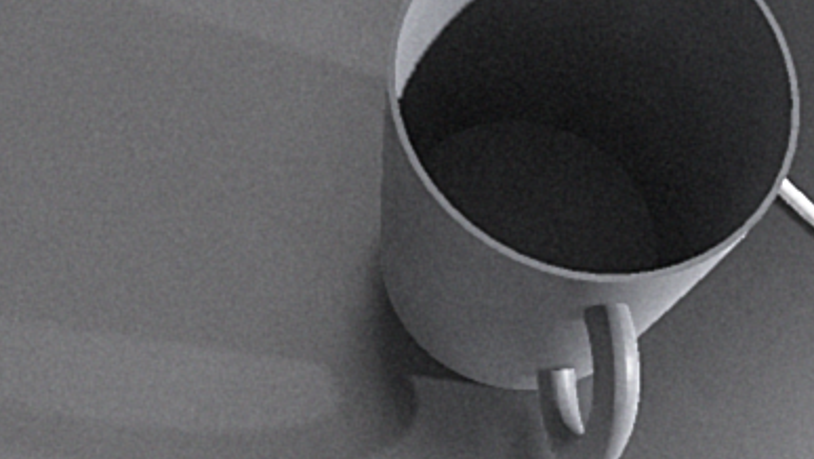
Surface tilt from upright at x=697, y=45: 2°
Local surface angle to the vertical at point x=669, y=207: 3°
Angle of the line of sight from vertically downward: 22°
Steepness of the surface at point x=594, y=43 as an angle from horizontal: 87°
